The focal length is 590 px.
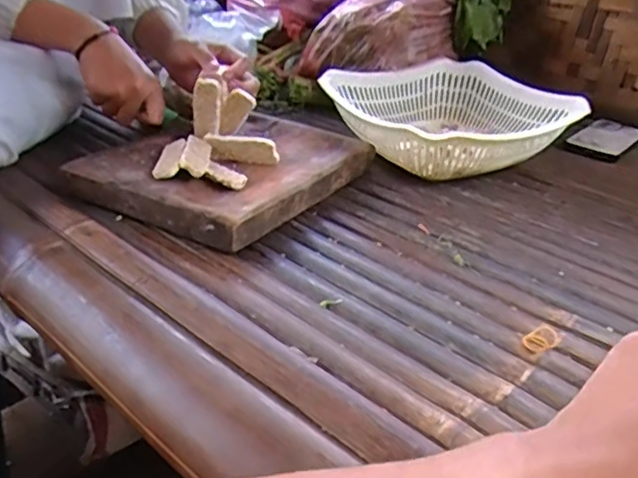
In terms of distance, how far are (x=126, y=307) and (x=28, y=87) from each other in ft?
1.333

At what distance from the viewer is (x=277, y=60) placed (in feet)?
3.373

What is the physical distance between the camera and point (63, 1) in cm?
77.9

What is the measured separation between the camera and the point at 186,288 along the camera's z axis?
1.576 feet

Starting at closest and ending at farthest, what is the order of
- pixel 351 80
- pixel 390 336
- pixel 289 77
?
1. pixel 390 336
2. pixel 351 80
3. pixel 289 77

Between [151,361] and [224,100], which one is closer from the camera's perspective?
[151,361]

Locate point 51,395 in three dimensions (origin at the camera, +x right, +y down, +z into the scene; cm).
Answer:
(-50.4, 29.5, 111.9)

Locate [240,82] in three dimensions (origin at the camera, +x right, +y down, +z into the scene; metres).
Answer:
(-0.095, -0.189, 0.716)

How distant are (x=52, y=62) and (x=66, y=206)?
10.62 inches

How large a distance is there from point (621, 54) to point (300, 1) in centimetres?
53.9

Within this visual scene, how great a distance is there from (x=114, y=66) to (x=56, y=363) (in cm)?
61.2

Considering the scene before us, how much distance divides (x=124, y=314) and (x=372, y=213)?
0.303 m

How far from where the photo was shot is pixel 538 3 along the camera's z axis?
3.408ft

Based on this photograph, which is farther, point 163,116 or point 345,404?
point 163,116

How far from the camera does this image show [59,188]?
0.627m

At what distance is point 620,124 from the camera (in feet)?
3.216

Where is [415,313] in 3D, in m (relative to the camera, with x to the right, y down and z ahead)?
(0.081, 0.063, 0.499)

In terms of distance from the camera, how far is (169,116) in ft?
2.387

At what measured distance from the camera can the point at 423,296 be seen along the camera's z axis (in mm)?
522

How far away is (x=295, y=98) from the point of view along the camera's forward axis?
3.226 ft

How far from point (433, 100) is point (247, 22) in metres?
0.325

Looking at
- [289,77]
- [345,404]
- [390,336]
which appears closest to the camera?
[345,404]

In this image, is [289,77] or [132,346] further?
[289,77]
